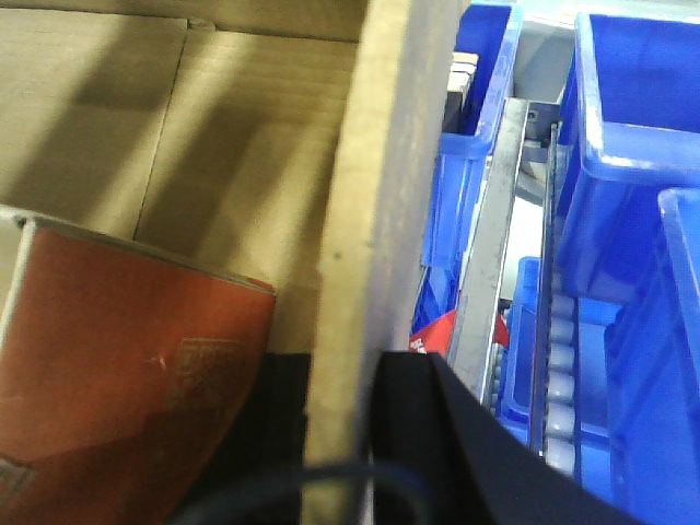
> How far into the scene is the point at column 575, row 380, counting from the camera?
52.4 cm
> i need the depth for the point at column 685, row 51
76.9 cm
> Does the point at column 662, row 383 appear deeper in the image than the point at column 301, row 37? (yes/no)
yes
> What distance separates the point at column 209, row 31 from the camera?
31.5 cm
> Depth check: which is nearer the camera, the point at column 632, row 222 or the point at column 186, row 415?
the point at column 186, row 415
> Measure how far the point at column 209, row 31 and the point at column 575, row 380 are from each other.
44.3 cm
